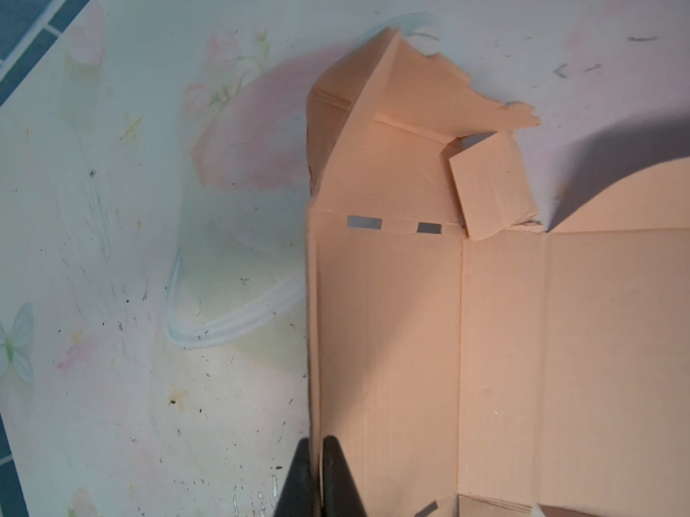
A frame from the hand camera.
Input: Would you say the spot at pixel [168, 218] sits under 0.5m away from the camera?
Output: Yep.
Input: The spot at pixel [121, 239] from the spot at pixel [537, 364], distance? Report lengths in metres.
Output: 0.324
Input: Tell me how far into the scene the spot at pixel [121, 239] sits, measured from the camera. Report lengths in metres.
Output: 0.246
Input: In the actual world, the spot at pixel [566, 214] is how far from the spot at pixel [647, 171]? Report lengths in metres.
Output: 0.030
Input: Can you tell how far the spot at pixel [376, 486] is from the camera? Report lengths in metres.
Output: 0.131
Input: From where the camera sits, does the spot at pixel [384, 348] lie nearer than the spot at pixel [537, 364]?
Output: Yep.
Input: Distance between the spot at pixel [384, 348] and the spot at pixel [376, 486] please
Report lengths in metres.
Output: 0.061
